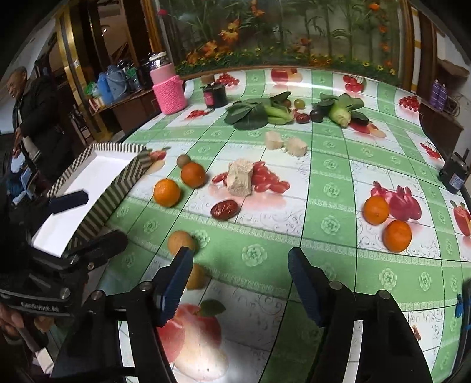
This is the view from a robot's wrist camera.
> Claim one says the dark small jar is the smaller object; claim two says the red date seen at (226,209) is the smaller object. Which is right, claim one or claim two?
Claim two.
> After a quarter turn clockwise of the image, which of the red date or the dark small jar lies closer to the left edge?
The red date.
> Is the sign of range_to(the red date) minus range_to(the dark small jar) negative or positive?
Negative.
> Suppose scene points in front of the lens get negative z values. Which object's z is the minimum of the two, the dark small jar or the red date?
The dark small jar.
> Suppose the right arm holds the red date and the left arm holds the dark small jar, each across its width. Which arm has its fingers closer together, left arm or right arm?
Right arm.
